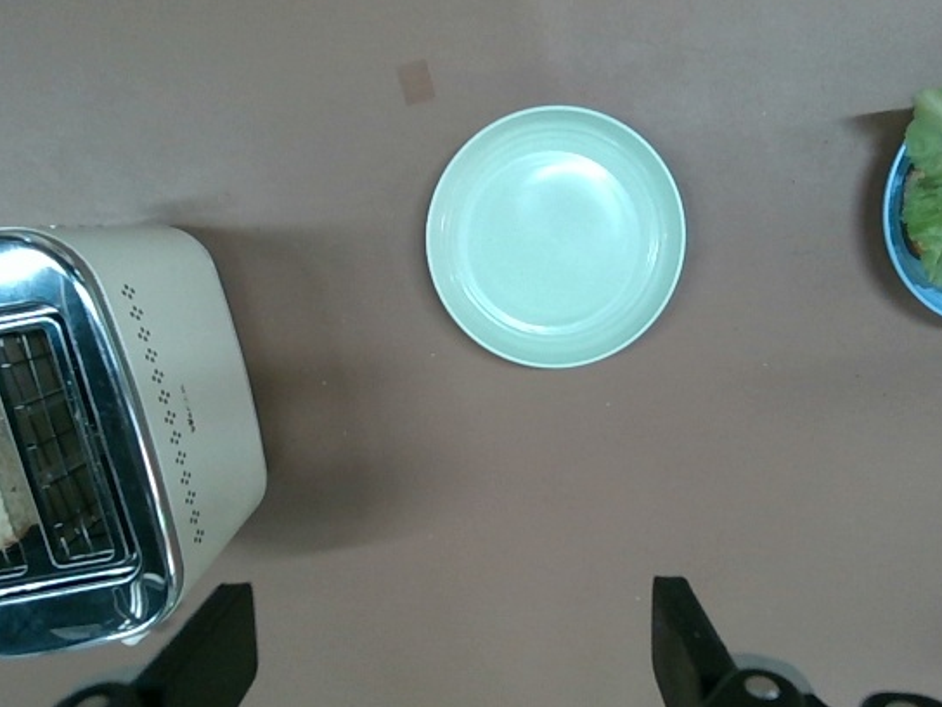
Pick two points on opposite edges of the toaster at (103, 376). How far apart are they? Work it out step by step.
Actual size ≈ 24.8 cm
Edge pixels: (103, 229), (103, 642)
Size in pixels = 642 - 229 = 413 px
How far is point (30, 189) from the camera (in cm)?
52.4
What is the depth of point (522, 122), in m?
0.502
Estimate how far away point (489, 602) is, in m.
0.593
